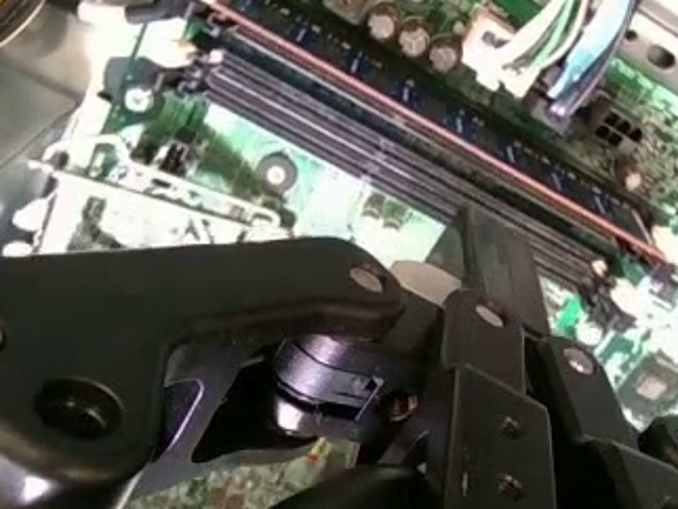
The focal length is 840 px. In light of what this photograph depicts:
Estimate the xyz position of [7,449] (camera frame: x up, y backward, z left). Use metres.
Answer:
(-0.015, -0.067, 0.025)

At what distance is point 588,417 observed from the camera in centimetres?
10.6

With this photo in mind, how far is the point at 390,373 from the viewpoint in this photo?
11.3 centimetres

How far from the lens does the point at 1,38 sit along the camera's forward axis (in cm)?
23.4

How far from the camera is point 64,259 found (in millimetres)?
90

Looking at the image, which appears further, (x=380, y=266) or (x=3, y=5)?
(x=3, y=5)

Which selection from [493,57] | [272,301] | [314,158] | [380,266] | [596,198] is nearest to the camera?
[272,301]

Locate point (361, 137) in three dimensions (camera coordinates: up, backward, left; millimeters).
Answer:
(33, -241, -7)

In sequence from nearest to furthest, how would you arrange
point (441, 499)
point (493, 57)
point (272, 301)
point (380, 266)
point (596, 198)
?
1. point (441, 499)
2. point (272, 301)
3. point (380, 266)
4. point (493, 57)
5. point (596, 198)

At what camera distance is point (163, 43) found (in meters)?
0.223

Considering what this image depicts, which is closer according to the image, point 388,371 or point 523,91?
point 388,371

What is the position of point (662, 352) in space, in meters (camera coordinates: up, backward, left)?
(-0.033, -0.271, -0.110)

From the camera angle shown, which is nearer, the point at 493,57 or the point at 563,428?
the point at 563,428

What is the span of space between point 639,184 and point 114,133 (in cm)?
15.2

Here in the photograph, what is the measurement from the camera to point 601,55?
20.1cm

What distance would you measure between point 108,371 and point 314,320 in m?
0.033

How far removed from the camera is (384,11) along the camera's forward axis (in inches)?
8.67

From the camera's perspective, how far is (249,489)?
0.314 m

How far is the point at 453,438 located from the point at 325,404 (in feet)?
0.103

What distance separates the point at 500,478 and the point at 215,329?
3.4 centimetres

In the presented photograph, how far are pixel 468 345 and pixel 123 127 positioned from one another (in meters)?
0.168

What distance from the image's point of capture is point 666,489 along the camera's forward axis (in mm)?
89
